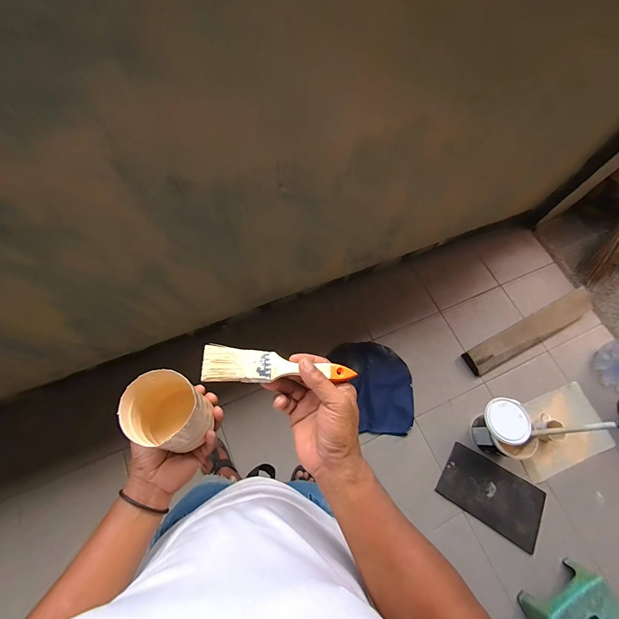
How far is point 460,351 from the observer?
1.539 meters

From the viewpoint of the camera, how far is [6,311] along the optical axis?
2.902 feet

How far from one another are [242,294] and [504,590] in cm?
151.8

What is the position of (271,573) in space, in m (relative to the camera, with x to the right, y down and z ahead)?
(-0.030, 0.210, 0.253)

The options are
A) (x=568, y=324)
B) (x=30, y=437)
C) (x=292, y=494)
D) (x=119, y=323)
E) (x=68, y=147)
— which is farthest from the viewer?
(x=568, y=324)

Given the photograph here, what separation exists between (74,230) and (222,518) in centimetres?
72.4

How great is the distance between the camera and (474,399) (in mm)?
1446

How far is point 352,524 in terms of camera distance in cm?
34.7

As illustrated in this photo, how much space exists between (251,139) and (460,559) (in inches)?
62.73

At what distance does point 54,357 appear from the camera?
1.163 m

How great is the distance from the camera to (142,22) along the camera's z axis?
0.465 meters

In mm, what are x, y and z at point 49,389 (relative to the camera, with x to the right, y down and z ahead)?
(-1025, 315, 1259)

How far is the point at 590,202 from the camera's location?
1798mm

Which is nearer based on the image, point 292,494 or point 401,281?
point 292,494

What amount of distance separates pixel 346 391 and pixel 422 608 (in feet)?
0.717

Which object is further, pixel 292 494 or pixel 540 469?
pixel 540 469

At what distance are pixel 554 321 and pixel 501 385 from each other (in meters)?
0.418

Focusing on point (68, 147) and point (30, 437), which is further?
point (30, 437)

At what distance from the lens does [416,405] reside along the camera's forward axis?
1436mm

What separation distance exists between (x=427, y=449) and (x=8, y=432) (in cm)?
168.4

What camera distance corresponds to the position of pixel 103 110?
53.8 centimetres

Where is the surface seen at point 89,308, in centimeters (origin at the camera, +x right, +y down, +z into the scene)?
(-70.3, -0.2, 102.0)

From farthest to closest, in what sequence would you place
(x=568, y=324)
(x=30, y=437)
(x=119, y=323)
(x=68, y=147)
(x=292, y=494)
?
(x=568, y=324)
(x=30, y=437)
(x=119, y=323)
(x=68, y=147)
(x=292, y=494)
